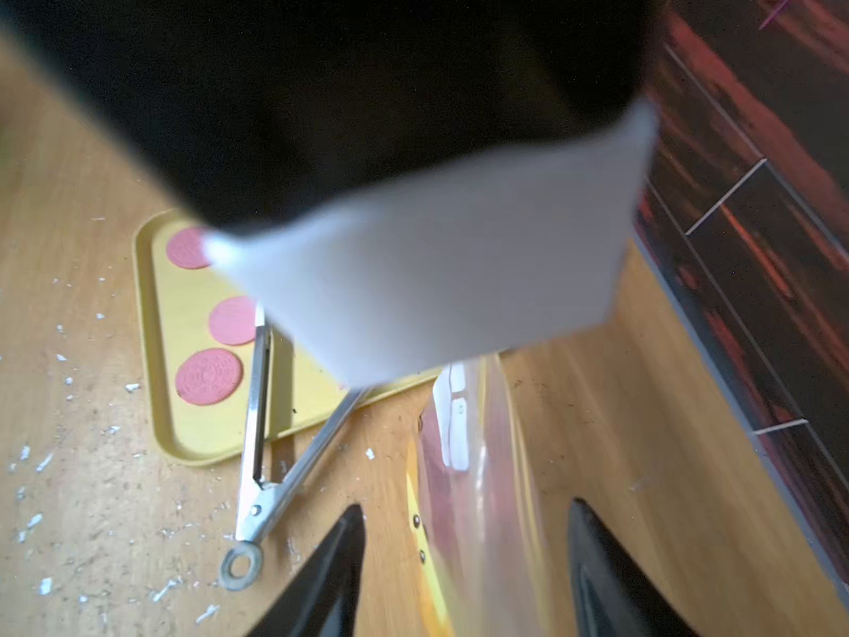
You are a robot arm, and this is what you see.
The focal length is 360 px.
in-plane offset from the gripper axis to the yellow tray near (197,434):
0.189 meters to the left, 0.099 meters down.
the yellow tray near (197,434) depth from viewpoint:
0.258 meters.
